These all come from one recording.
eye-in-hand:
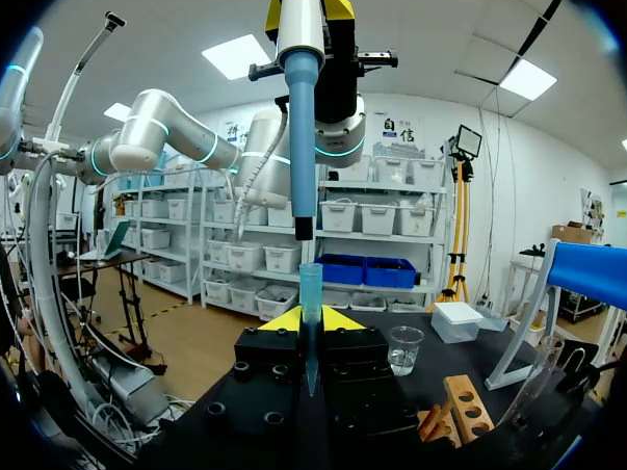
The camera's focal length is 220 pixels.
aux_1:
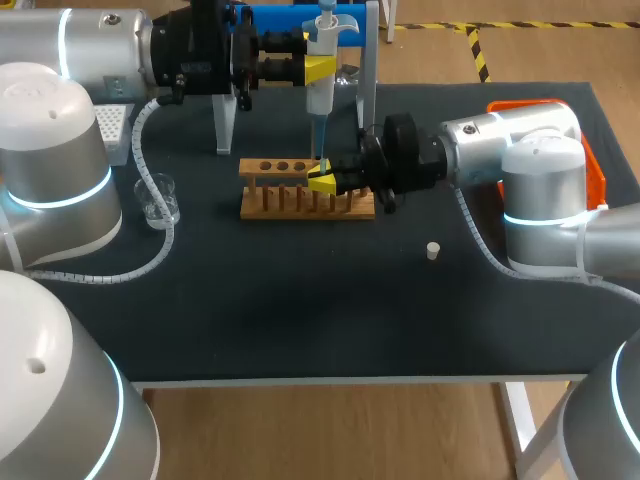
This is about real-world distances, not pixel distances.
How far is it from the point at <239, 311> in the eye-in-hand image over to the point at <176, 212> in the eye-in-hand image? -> Approx. 4.4 feet
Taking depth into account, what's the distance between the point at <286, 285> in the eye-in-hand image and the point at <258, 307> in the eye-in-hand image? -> Approx. 1.5 feet
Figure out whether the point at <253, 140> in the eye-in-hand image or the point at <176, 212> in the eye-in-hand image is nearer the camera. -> The point at <253, 140> in the eye-in-hand image
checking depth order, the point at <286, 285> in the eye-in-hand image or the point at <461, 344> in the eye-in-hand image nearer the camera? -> The point at <461, 344> in the eye-in-hand image
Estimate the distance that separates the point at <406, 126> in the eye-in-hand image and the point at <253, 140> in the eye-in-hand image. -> Approx. 7.7 feet
